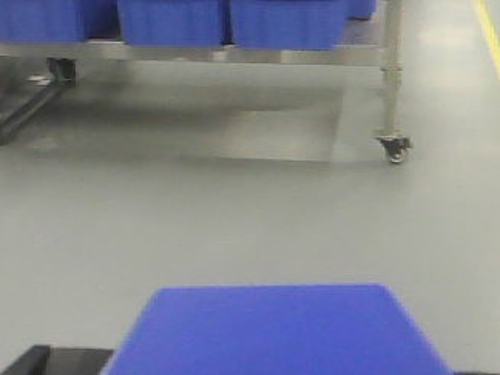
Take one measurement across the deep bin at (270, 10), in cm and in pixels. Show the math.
Real span: about 34.4 cm
Edges: (230, 10), (346, 10)
Span in pixels = 346 - 230 = 116 px
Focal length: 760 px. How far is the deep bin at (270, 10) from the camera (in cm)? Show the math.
Depth = focal length * real span / span in pixels = 760 * 34.4 / 116 = 225.4 cm
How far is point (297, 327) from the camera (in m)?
0.097
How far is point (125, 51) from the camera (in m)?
2.439
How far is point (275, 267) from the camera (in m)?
2.056
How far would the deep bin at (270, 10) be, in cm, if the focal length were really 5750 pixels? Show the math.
Depth = focal length * real span / span in pixels = 5750 * 34.4 / 116 = 1705.2 cm
